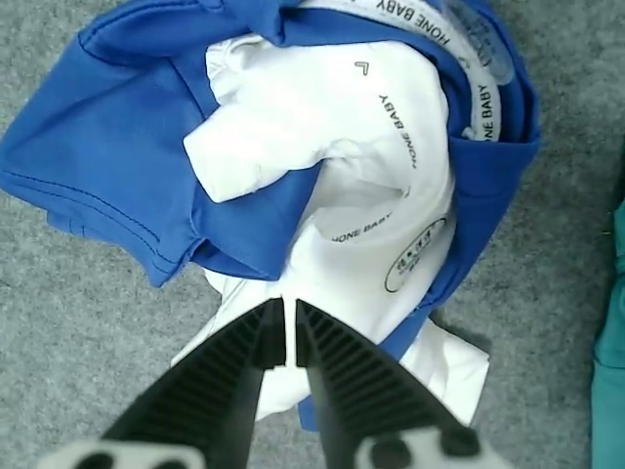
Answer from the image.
Question: i need the depth for the spot at pixel [303, 305]
Use m.
Answer: 0.127 m

Question: Please report the distance between the lens and the spot at pixel [41, 305]. Use m.
Answer: 0.248 m

Question: The spot at pixel [24, 403] — depth? Use m.
Answer: 0.256 m

